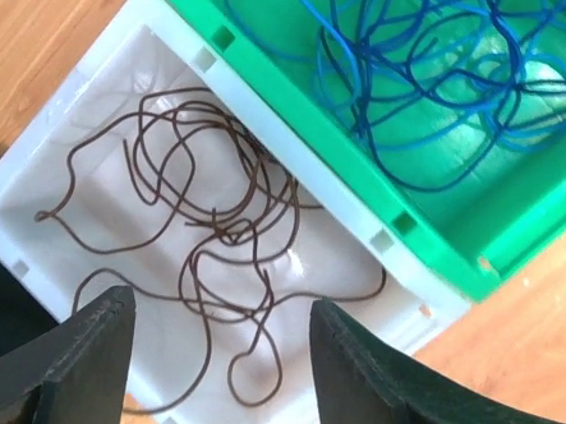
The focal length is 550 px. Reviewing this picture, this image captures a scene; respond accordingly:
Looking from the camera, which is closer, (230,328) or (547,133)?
(547,133)

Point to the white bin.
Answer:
[68, 128]

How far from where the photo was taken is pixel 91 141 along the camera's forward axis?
0.779 feet

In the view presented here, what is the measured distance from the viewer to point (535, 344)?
0.906ft

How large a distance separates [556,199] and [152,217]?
7.04 inches

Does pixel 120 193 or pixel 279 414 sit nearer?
pixel 279 414

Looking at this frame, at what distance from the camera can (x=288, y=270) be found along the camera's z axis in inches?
11.05

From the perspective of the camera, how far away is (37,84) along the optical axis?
28.2 centimetres

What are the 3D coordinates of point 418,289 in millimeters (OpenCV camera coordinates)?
(48, 28, 205)

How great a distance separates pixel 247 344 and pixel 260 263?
0.146ft

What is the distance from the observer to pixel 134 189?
272 millimetres

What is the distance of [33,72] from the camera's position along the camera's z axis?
0.28 meters

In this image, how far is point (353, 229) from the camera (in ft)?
0.64

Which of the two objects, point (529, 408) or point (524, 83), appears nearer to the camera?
point (524, 83)

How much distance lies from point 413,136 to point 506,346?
0.370ft

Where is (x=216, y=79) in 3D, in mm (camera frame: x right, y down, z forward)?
(-24, -46, 193)

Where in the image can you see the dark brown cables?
(208, 217)

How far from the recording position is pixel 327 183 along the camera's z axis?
0.19 metres

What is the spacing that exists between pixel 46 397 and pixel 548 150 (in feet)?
0.76
